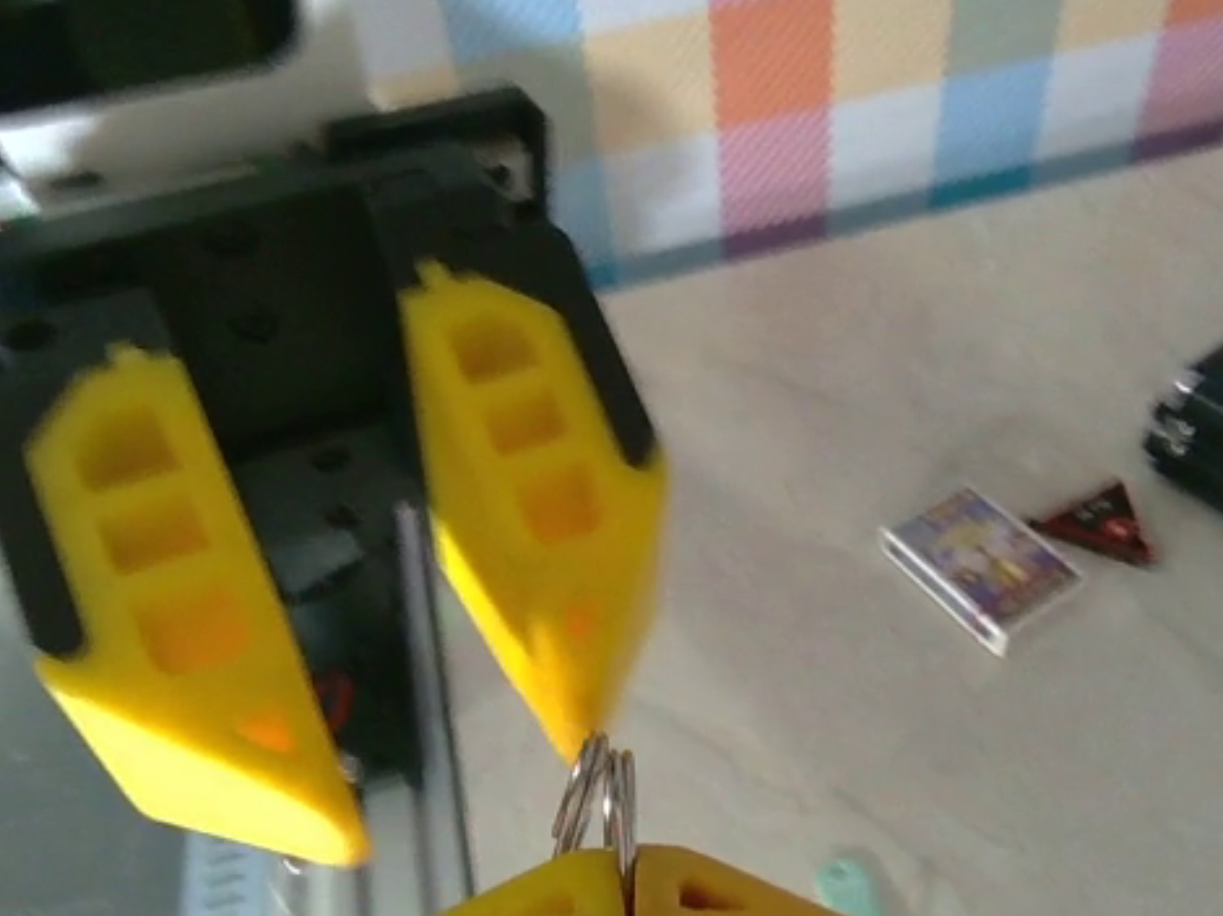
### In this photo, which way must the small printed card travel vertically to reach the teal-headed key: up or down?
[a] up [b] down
b

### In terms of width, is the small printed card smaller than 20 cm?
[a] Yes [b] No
a

